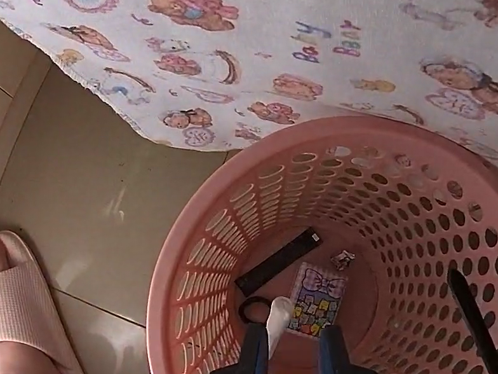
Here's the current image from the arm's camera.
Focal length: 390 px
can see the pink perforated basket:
yes
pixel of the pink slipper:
(x=19, y=320)
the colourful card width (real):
5.2 cm
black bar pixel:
(x=279, y=259)
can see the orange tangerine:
no
